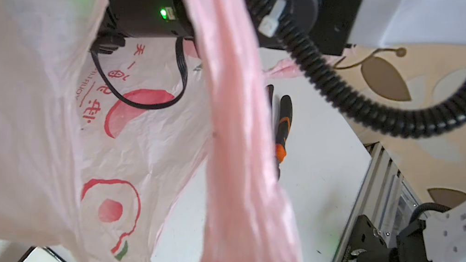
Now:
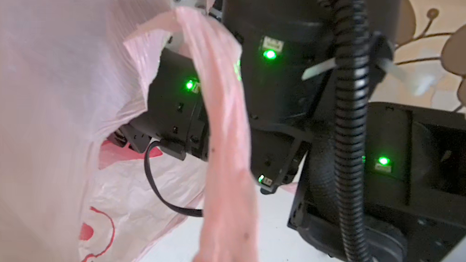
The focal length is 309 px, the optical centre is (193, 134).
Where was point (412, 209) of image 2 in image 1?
moved
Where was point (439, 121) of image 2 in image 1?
moved
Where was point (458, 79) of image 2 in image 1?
hidden
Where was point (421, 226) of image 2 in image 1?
moved
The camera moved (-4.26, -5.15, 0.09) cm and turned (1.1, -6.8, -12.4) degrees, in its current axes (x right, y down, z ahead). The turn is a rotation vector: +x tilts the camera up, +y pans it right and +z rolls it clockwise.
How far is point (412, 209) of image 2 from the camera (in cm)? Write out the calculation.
Match in image 1: it moved, so can't triangulate
Depth by eye ~ 13.1 cm
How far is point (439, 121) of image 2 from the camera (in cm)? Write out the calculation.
Match in image 1: it moved, so can't triangulate
Depth by eye ~ 15.6 cm
